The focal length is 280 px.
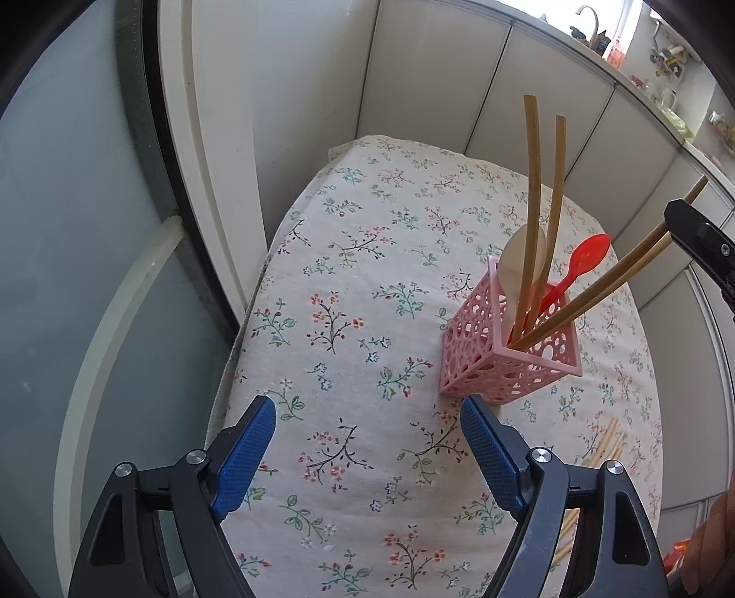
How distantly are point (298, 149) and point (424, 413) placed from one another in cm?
55.5

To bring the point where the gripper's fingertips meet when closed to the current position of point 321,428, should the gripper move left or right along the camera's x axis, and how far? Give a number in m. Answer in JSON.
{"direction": "left", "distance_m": 0.037}

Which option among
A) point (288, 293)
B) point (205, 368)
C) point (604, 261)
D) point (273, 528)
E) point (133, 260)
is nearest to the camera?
point (133, 260)

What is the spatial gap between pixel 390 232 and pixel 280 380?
0.710 feet

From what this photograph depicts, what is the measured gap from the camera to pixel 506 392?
207 millimetres

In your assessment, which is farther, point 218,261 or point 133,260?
point 218,261

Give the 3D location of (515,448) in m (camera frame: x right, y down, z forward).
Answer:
(0.046, 0.039, 0.074)

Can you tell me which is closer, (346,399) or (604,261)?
(346,399)

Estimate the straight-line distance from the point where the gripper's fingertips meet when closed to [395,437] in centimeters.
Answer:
10.3

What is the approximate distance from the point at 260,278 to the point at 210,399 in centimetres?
12.1

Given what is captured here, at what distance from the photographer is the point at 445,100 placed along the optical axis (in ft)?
2.294

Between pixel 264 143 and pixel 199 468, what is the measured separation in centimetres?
46.9

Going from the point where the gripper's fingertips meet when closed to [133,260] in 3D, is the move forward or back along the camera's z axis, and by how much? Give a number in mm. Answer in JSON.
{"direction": "back", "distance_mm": 22}

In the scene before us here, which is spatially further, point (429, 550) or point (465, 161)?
point (465, 161)

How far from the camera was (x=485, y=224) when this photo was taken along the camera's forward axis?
377 mm

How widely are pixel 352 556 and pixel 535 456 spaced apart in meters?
0.175

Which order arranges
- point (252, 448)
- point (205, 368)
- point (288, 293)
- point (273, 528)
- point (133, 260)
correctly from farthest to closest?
point (288, 293)
point (205, 368)
point (273, 528)
point (133, 260)
point (252, 448)

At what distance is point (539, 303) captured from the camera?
0.184m

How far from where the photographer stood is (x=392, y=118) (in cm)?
80.9

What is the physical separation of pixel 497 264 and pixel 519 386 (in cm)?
9.2

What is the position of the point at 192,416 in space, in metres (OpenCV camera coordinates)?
(-0.148, 0.077, 0.194)

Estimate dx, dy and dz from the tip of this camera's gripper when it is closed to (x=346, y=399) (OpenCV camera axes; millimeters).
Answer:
(-18, 26, 92)

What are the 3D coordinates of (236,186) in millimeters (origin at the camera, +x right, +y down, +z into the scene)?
(-90, -92, 161)

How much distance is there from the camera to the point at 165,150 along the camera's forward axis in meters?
0.089

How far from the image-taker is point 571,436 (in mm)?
233

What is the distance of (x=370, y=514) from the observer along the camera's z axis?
180 mm

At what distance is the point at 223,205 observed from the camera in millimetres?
154
